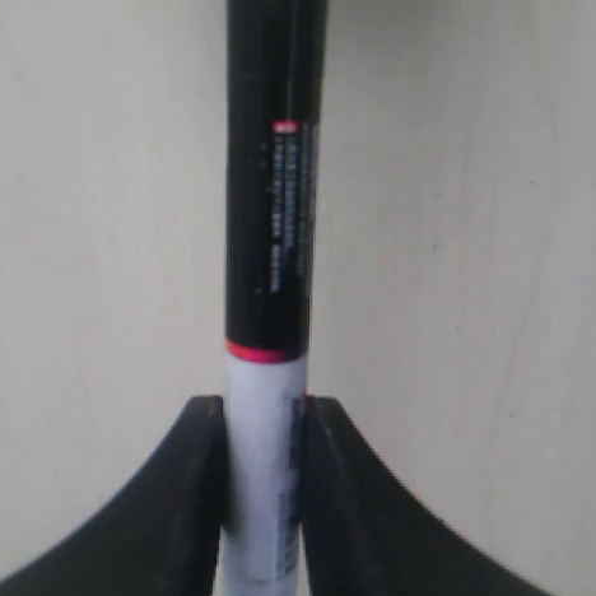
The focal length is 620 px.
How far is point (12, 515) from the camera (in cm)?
22.8
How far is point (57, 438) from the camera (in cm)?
20.7
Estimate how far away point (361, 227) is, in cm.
15.1
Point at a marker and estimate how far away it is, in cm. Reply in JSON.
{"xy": [274, 35], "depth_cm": 8.1}
